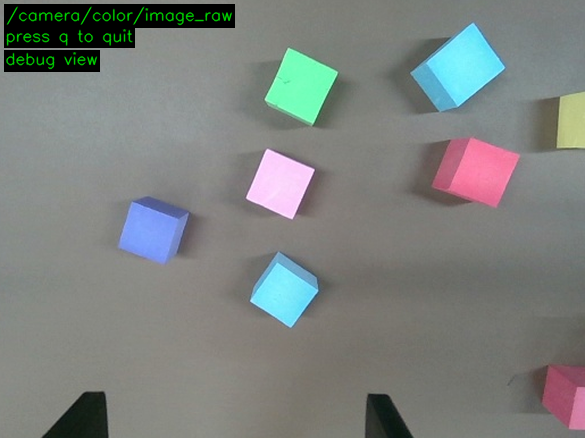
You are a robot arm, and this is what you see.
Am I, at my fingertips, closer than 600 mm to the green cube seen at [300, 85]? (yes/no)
Yes.
